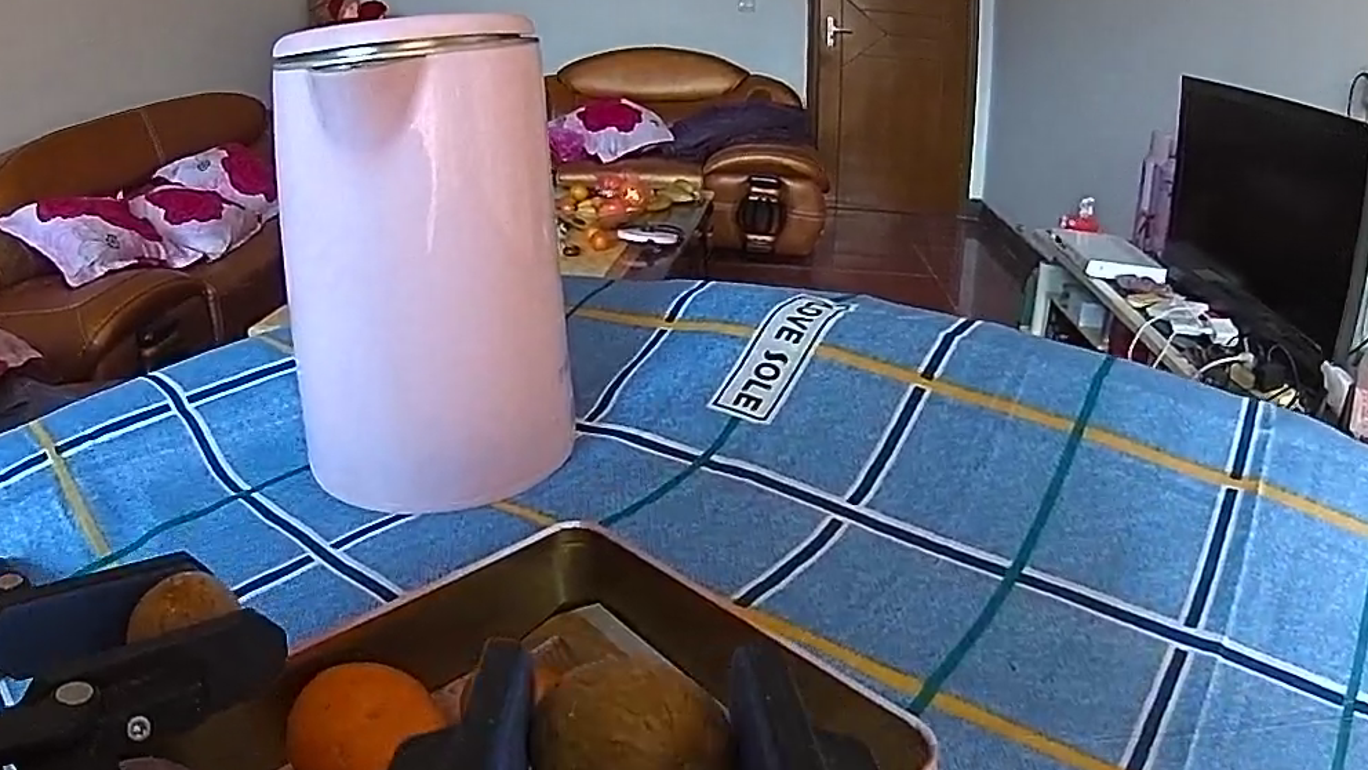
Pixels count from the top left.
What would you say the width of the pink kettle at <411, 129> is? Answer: 12 cm.
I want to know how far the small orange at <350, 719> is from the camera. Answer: 21 cm.
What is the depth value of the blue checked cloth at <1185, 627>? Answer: 27 cm.
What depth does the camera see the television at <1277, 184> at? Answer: 124 cm.
